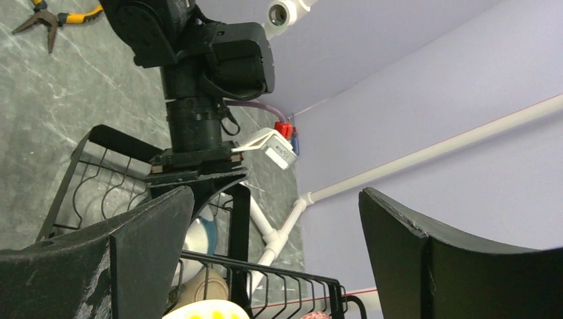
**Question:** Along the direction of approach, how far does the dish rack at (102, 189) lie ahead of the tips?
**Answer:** Approximately 15.2 cm.

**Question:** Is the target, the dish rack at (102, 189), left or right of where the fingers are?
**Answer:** Left.

